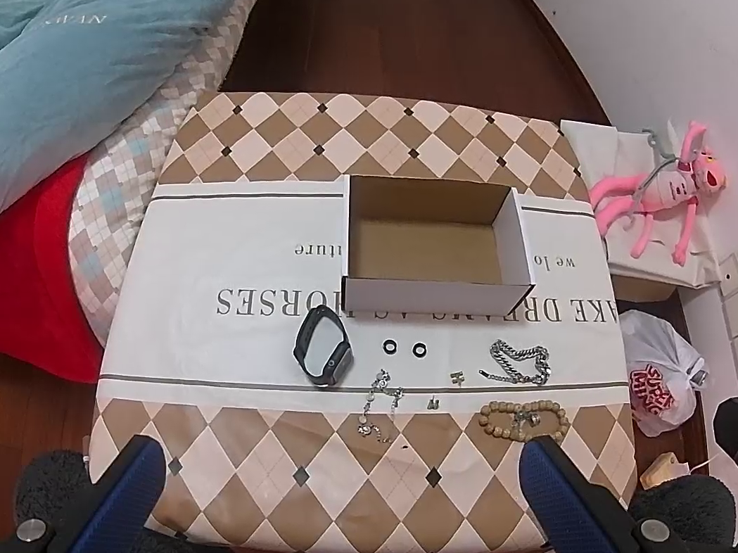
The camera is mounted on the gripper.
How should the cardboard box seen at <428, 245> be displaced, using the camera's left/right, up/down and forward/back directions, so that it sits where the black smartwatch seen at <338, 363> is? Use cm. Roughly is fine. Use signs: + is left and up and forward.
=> [10, -12, -8]
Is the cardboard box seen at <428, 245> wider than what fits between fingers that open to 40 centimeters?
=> Nope
